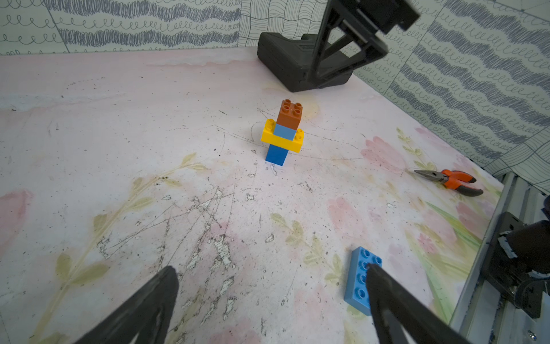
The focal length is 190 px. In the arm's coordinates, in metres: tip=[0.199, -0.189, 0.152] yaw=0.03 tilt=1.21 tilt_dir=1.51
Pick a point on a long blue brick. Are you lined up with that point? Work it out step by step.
Long blue brick: pixel (357, 284)
Where the gripper would land, going straight down: (241, 317)
Error right in the picture ≈ 0.132 m
Error up in the picture ≈ 0.030 m
Picture right, in the arm's axes = (cos(yaw), sin(yaw)) = (cos(0.03), sin(0.03)) = (1.000, 0.030)
Picture up, in the arm's axes = (-sin(yaw), cos(yaw)) = (-0.030, 1.000)
Move = error right × picture right + error up × picture up = 0.132 × (1.000, 0.030) + 0.030 × (-0.030, 1.000) = (0.131, 0.034) m
Target = tip + move = (0.199, -0.189) + (0.131, 0.034) = (0.330, -0.155) m
Length of the move = √(0.131² + 0.034²) = 0.135 m
Lined up (within 0.02 m)? 0.135 ≥ 0.02, so no
